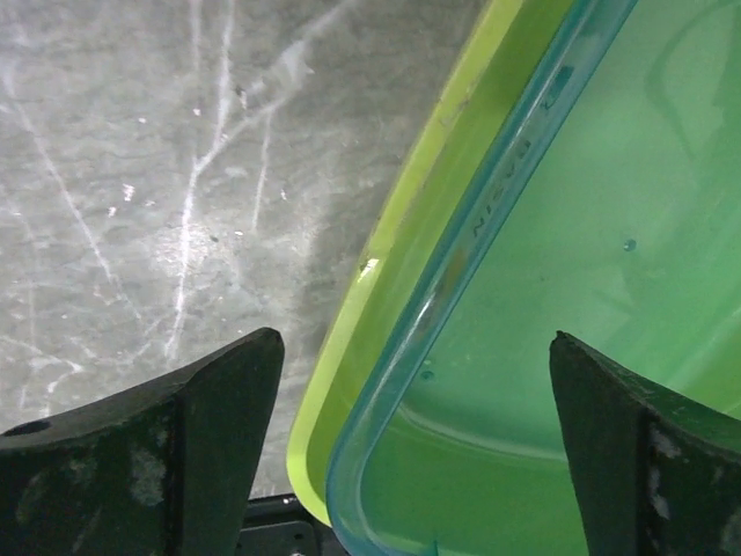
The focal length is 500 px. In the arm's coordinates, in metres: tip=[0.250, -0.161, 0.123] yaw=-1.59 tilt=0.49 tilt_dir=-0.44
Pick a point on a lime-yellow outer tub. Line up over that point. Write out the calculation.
Lime-yellow outer tub: pixel (515, 26)
Where the gripper would land: (400, 299)
Offset right in the picture ≈ 0.035 m
Offset up in the picture ≈ 0.085 m
Picture right, in the arm's axes = (cos(yaw), sin(yaw)) = (cos(-1.59), sin(-1.59)) = (-0.019, -1.000)
Picture up, in the arm's axes = (-sin(yaw), cos(yaw)) = (1.000, -0.019)
Move = offset right · picture right + offset up · picture up = 0.035 · (-0.019, -1.000) + 0.085 · (1.000, -0.019) = (0.084, -0.037) m
Target = tip + move = (0.250, -0.161) + (0.084, -0.037) = (0.334, -0.198) m
Distance to move = √(0.084² + (-0.037)²) = 0.092 m
Lined up before the move (within 0.02 m)? 0.092 ≥ 0.02, so no
